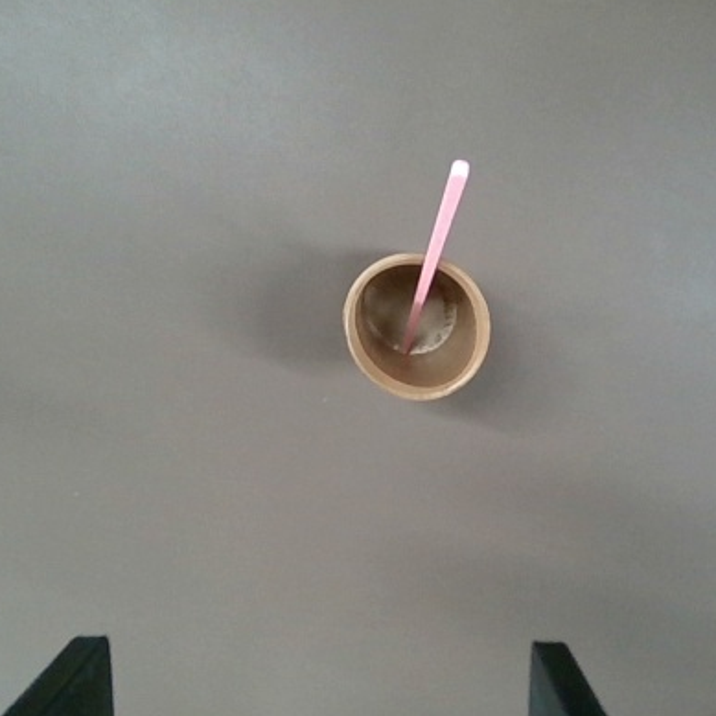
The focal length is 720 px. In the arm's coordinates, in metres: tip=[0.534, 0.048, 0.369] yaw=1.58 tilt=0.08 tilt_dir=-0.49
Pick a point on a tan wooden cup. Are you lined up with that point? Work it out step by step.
Tan wooden cup: pixel (367, 352)
Where the gripper would land: (373, 386)
Gap right in the picture ≈ 0.000 m
Gap up in the picture ≈ 0.039 m
Picture right, in the arm's axes = (cos(yaw), sin(yaw)) = (cos(1.58), sin(1.58)) = (-0.009, 1.000)
Picture up, in the arm's axes = (-sin(yaw), cos(yaw)) = (-1.000, -0.009)
Move = gap right × picture right + gap up × picture up = 0.000 × (-0.009, 1.000) + 0.039 × (-1.000, -0.009) = (-0.039, 0.000) m
New position = tip + move = (0.534, 0.048) + (-0.039, 0.000) = (0.495, 0.048) m
Distance to move = √((-0.039)² + 0.000²) = 0.039 m
Lined up (within 0.02 m)? 0.039 ≥ 0.02, so no
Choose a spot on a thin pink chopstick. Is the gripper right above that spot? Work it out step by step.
Thin pink chopstick: pixel (435, 251)
Where the gripper would land: (373, 386)
Gap right in the picture ≈ 0.038 m
Gap up in the picture ≈ 0.096 m
Picture right, in the arm's axes = (cos(yaw), sin(yaw)) = (cos(1.58), sin(1.58)) = (-0.009, 1.000)
Picture up, in the arm's axes = (-sin(yaw), cos(yaw)) = (-1.000, -0.009)
Move = gap right × picture right + gap up × picture up = 0.038 × (-0.009, 1.000) + 0.096 × (-1.000, -0.009) = (-0.096, 0.037) m
New position = tip + move = (0.534, 0.048) + (-0.096, 0.037) = (0.438, 0.085) m
Distance to move = √((-0.096)² + 0.037²) = 0.103 m
Lined up (within 0.02 m)? 0.103 ≥ 0.02, so no
